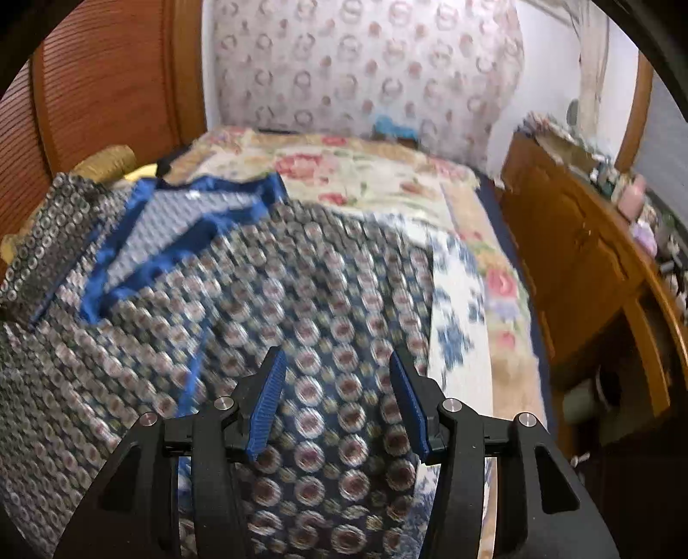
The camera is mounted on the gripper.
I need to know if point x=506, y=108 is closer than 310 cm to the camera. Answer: Yep.
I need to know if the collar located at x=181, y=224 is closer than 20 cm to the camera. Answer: Nope.
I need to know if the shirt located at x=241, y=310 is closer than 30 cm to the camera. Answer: Yep.
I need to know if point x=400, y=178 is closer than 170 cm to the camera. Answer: Yep.
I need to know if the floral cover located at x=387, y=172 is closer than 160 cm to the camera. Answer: Yep.
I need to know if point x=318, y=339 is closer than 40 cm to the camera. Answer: Yep.
